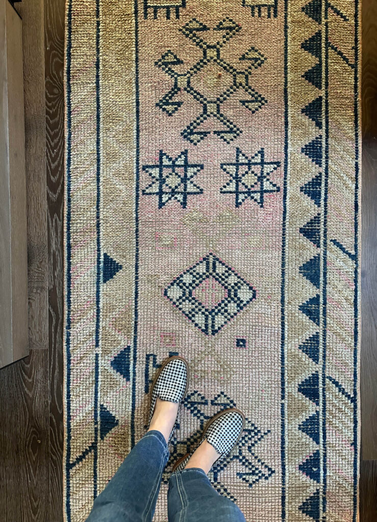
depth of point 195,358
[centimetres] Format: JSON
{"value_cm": 153.8}

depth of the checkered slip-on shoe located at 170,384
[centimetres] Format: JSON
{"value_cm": 149.8}

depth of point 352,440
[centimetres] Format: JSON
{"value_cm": 151.8}

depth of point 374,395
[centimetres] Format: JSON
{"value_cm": 156.0}

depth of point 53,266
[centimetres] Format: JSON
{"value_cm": 159.4}

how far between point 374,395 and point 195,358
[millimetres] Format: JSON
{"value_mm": 587}

